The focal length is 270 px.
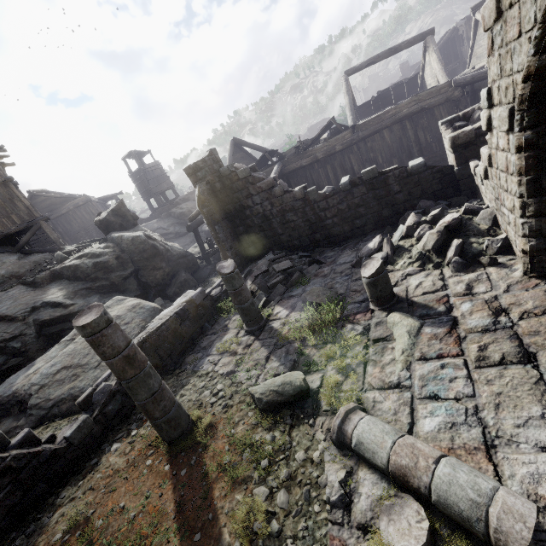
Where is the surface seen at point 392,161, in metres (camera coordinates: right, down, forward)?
(6.59, -6.12, 15.00)

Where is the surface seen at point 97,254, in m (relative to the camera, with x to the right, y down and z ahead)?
(-9.61, -1.01, 14.97)

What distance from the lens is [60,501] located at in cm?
519

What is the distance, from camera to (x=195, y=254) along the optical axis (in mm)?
20719

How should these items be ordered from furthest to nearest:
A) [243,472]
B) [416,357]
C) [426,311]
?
[426,311] → [416,357] → [243,472]

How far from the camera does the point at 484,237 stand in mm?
6816

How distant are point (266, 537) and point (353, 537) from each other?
43.3 inches

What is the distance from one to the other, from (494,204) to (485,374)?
4.83 meters

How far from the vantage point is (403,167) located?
9.55m

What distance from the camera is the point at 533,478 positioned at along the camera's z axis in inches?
116

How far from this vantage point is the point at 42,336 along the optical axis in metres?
12.2

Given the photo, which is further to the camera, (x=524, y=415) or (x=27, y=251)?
(x=27, y=251)

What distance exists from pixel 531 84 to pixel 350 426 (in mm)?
5406

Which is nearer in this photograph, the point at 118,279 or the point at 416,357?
the point at 416,357

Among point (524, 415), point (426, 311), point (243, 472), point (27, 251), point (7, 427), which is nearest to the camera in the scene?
point (524, 415)

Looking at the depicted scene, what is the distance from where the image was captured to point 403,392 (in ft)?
14.7

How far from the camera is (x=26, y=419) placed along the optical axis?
7.89m

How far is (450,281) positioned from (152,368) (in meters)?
6.64

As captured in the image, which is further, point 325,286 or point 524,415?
point 325,286

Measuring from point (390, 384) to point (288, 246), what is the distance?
8.64 meters

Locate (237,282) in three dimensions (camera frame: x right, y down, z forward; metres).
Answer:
(-1.02, 0.28, 7.86)

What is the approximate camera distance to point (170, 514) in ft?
13.9

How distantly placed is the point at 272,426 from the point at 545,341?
456cm
